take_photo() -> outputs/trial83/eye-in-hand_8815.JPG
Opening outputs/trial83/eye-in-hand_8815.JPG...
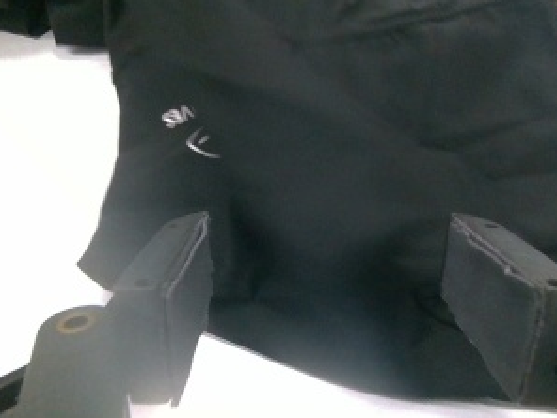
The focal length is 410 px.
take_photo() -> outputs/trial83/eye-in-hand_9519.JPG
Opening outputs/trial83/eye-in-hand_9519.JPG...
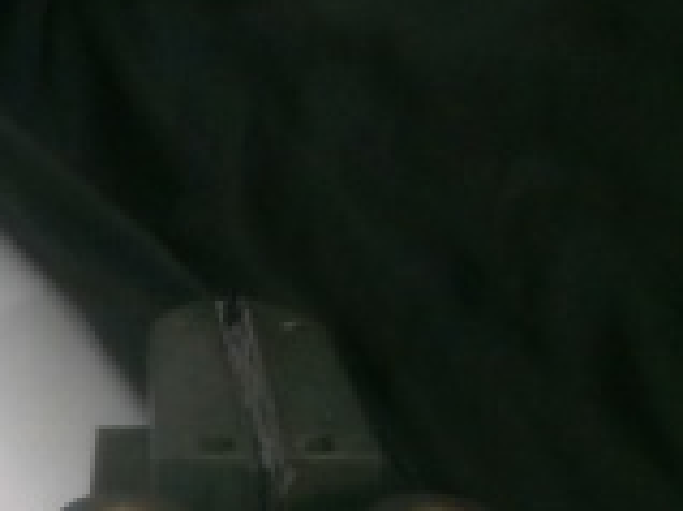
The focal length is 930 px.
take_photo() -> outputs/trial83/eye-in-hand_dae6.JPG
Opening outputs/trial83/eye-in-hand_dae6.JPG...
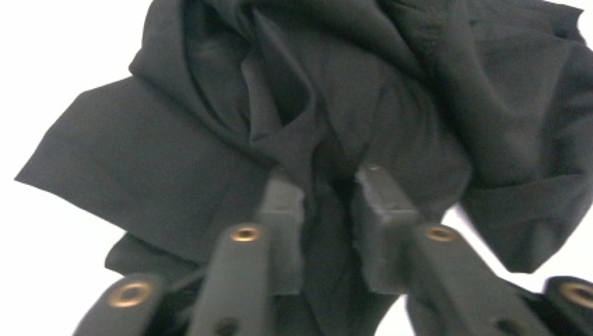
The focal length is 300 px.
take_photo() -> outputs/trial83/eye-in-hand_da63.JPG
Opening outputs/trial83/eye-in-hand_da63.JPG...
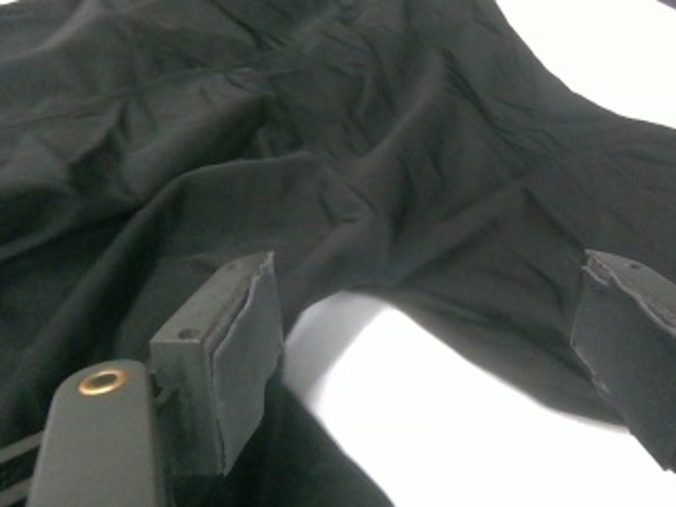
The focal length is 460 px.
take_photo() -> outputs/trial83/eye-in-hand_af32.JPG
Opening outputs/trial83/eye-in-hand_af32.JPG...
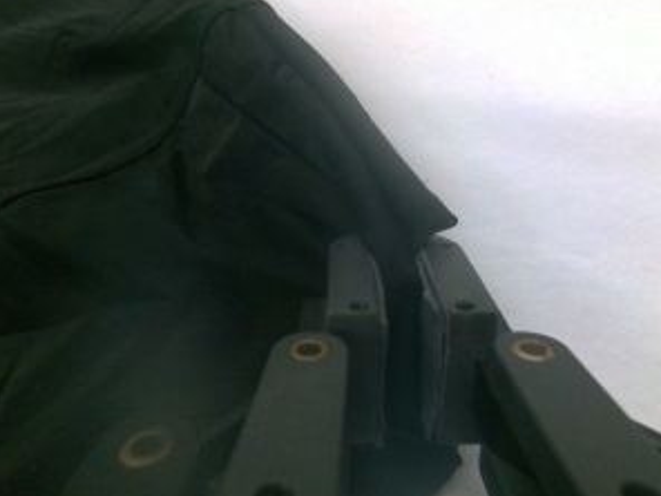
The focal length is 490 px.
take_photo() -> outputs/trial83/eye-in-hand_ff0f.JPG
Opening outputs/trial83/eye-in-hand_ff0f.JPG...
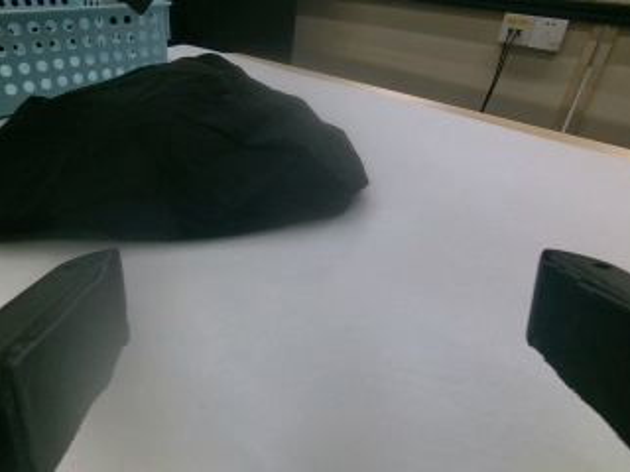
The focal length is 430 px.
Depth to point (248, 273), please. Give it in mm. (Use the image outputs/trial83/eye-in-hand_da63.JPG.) 88
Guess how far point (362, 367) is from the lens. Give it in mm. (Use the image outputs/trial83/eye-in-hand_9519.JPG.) 142
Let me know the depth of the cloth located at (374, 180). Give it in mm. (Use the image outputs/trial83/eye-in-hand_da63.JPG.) 184
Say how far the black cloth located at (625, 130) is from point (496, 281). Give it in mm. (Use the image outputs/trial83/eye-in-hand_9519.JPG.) 52
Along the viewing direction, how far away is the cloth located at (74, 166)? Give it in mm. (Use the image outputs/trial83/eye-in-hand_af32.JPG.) 171
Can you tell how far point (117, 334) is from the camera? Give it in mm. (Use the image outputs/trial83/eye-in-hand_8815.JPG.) 67
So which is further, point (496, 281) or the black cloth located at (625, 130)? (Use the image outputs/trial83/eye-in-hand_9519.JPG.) black cloth located at (625, 130)
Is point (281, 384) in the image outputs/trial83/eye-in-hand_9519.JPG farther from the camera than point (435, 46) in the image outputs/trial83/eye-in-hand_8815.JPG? No
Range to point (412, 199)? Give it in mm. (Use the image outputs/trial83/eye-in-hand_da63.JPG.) 195
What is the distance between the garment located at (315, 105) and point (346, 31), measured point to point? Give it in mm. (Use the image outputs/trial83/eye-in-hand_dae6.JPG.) 43
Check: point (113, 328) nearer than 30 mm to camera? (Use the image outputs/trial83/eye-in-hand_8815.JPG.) No
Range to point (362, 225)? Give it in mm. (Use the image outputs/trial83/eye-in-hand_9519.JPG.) 161
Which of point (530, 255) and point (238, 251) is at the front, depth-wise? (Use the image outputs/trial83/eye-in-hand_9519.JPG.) point (238, 251)
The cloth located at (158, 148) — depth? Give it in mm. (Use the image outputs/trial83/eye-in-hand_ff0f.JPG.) 228
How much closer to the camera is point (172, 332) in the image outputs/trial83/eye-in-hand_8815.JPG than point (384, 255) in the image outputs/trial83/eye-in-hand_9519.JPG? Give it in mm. 90
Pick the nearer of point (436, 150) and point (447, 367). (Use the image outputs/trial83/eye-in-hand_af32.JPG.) point (447, 367)
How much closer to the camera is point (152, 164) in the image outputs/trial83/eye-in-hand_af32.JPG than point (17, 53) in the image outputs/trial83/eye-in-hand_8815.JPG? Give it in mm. 71
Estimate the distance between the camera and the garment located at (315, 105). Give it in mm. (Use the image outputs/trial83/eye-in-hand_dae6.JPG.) 114
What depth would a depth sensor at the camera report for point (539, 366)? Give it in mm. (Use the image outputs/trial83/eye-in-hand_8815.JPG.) 64
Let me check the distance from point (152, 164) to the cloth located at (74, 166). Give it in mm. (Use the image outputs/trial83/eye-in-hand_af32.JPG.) 30
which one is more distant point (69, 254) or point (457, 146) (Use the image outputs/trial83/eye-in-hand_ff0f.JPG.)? point (457, 146)
